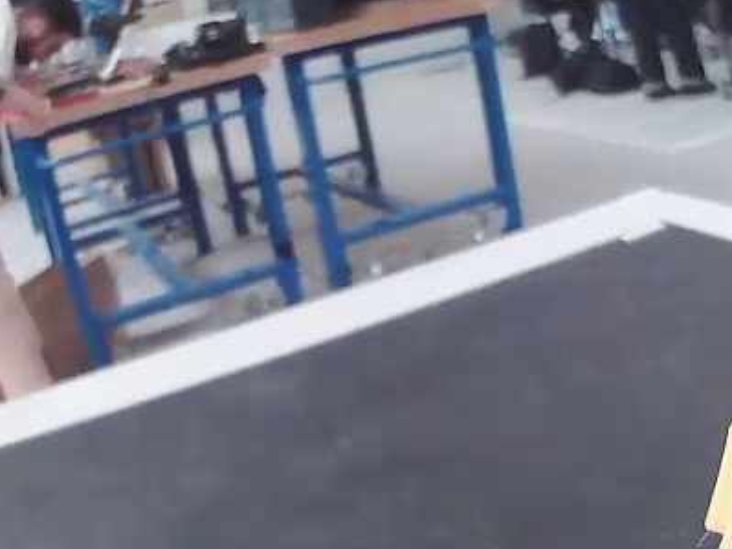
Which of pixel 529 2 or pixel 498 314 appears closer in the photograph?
pixel 498 314

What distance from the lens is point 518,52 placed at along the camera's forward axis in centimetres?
761.4

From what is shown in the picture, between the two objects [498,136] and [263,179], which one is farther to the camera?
[498,136]

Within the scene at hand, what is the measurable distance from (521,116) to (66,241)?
12.422ft

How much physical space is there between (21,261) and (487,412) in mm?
4300

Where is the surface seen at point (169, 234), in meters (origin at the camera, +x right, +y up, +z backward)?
(-0.883, 0.182, -4.511)

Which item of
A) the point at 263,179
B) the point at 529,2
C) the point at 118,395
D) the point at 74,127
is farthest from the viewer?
the point at 529,2

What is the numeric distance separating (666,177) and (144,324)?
231.4 cm

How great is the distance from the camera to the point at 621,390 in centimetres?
78.9

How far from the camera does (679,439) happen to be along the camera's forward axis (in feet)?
2.267

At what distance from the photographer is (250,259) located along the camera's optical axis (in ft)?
12.842

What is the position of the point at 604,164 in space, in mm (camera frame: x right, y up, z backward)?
(1131, 520, -4667)

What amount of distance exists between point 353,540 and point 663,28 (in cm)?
550.4

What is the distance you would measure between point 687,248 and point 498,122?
230.0 cm

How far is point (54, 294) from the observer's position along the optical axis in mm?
3049

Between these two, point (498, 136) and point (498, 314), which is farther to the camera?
point (498, 136)

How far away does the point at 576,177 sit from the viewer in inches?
178.25

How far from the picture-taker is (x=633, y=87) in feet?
20.270

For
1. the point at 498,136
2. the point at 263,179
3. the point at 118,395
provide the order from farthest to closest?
the point at 498,136 → the point at 263,179 → the point at 118,395

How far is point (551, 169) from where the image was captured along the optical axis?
4.720 meters

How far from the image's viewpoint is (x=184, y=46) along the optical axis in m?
2.853

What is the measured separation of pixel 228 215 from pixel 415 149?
1.088m

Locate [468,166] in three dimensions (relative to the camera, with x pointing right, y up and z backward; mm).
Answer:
(467, 490, -4573)
